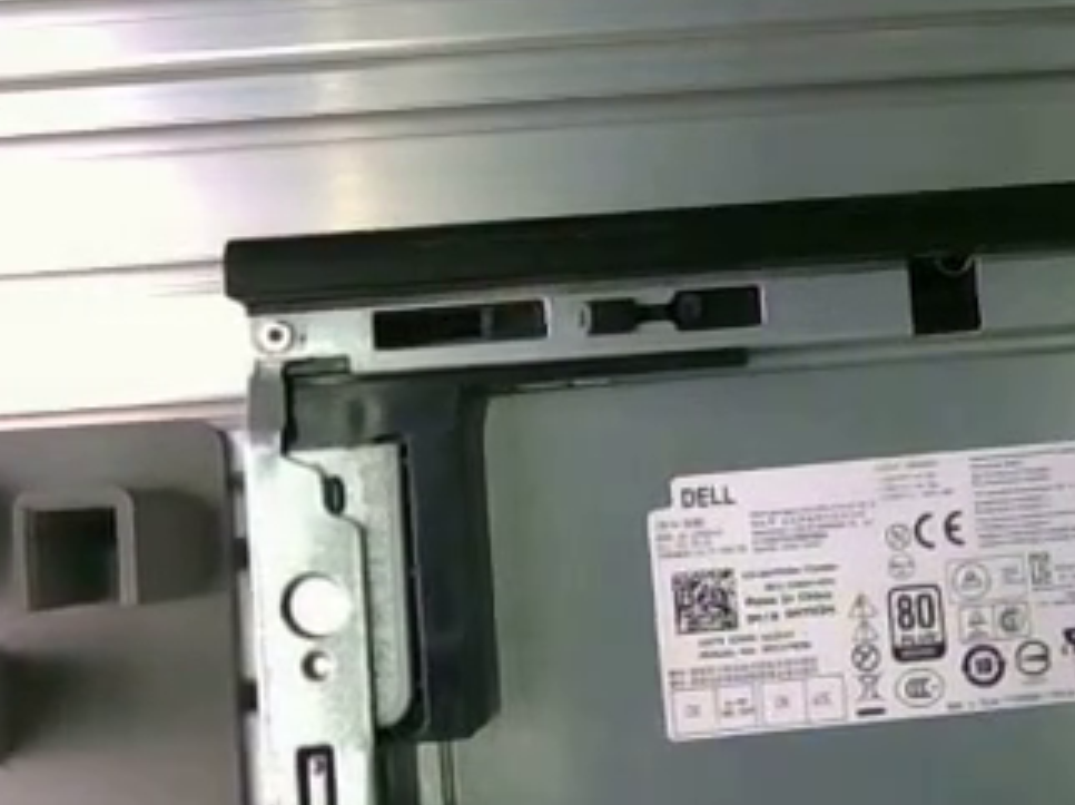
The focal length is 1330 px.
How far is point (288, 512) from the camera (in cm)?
19.9
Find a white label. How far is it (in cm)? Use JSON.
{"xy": [926, 582], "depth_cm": 21.6}
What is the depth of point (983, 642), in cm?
21.6
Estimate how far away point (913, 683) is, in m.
0.215
